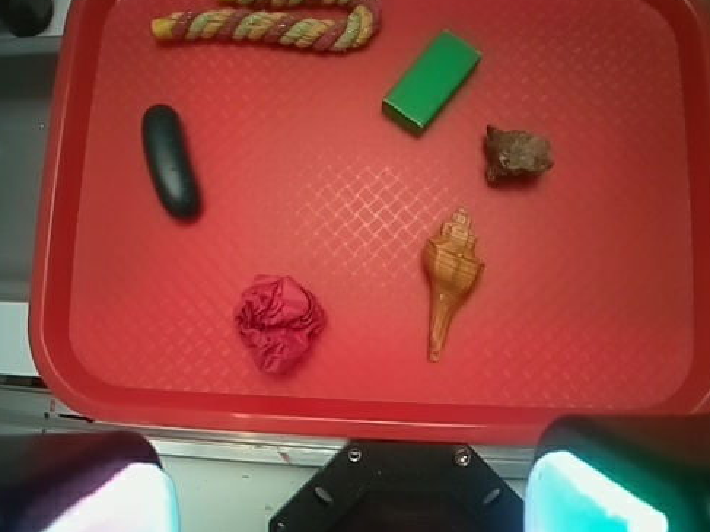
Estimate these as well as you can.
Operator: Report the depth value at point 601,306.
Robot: roughly 292 millimeters
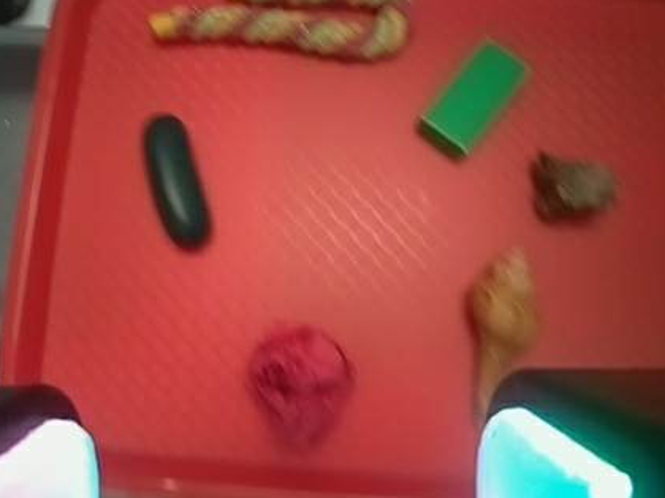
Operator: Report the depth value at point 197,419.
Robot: roughly 262 millimeters
